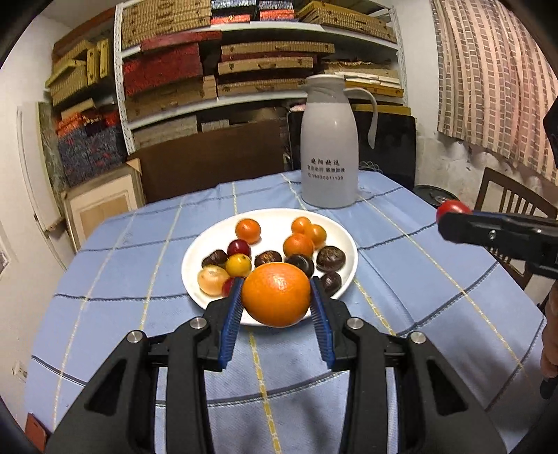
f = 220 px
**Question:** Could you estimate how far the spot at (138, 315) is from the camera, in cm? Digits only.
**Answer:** 25.2

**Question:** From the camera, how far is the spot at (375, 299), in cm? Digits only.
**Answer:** 25.3

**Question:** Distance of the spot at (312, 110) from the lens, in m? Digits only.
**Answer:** 0.393

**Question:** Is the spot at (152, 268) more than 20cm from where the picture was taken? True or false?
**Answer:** True.

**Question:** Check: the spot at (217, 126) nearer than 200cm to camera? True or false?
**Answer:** True.

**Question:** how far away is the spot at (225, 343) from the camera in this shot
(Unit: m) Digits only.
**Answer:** 0.071

